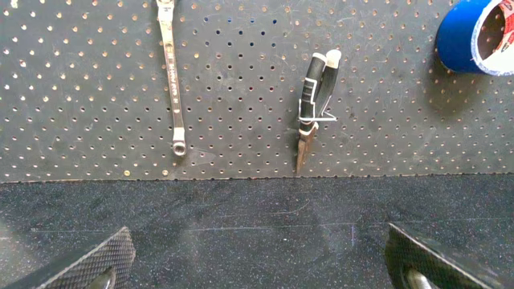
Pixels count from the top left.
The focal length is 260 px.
Q: How far do the arm's fingertips sit from the tape roll? Use inches. Just the number.
A: 13.3
Q: How far off are the gripper fingertips from the pegboard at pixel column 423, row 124? Use inches. Just the number.
A: 14.4
